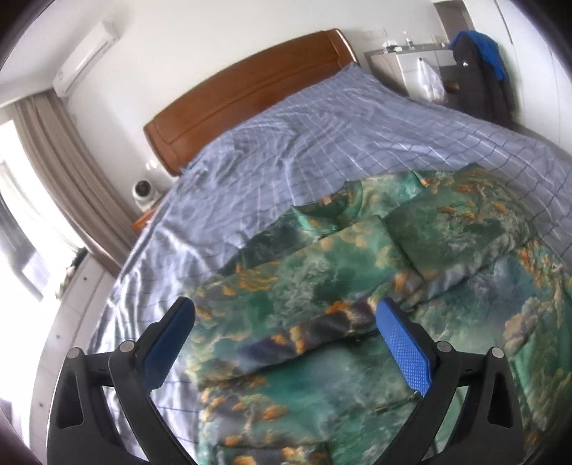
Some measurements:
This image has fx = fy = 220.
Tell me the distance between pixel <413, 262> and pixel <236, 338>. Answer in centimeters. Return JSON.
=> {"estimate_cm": 24.2}
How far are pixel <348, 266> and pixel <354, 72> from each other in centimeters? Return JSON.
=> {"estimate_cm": 169.5}
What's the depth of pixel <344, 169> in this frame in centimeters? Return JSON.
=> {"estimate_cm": 56.3}
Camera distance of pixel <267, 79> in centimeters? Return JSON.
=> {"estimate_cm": 137.2}
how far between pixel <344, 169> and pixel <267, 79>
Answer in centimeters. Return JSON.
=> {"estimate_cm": 134.8}
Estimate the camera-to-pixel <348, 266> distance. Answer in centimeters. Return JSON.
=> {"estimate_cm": 26.8}
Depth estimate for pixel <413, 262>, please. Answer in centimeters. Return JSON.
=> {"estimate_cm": 23.4}
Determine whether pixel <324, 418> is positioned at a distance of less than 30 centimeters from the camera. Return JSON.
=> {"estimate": true}
